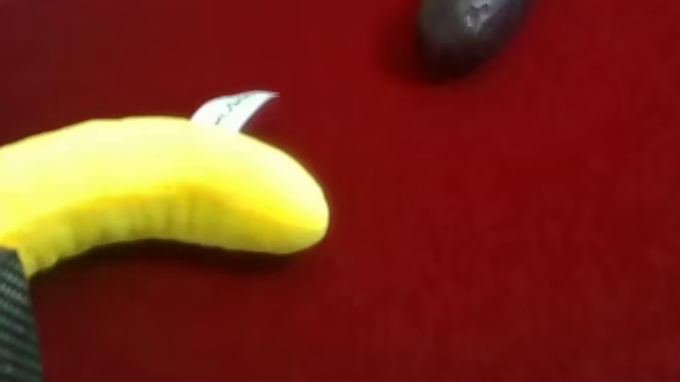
<question>left/right distance from the fingertips to the yellow plush banana @ <116, 195>
(in metres)</question>
<answer>Left by 0.110 m</answer>
<question>Going 0.5 m along the direction the fingers point: short of the yellow plush banana @ <116, 195> still? Write 1 for yes and 0 for no.</question>
<answer>0</answer>
